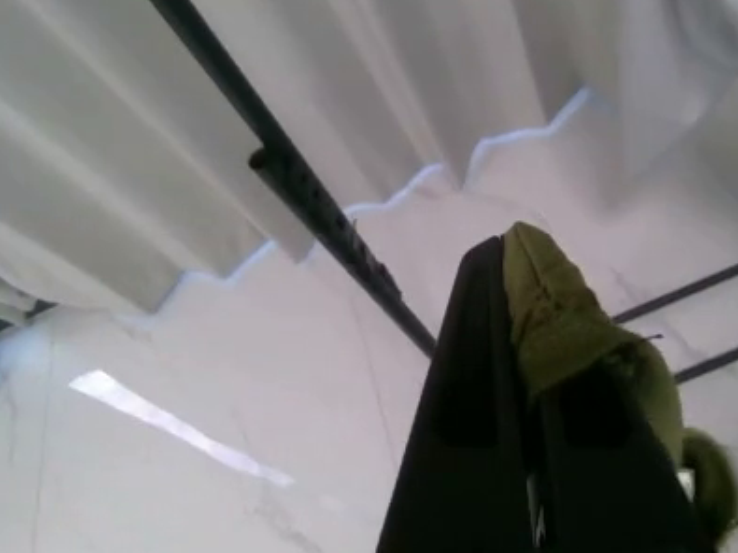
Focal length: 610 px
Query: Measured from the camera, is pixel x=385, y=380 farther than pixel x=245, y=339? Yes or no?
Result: No
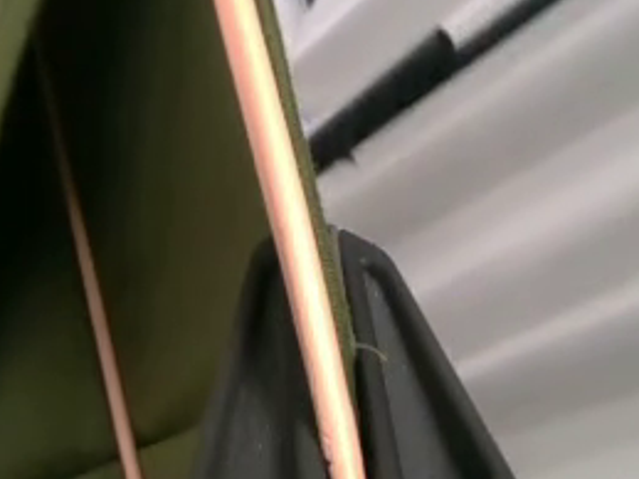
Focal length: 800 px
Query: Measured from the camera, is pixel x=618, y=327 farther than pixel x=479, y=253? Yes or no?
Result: No
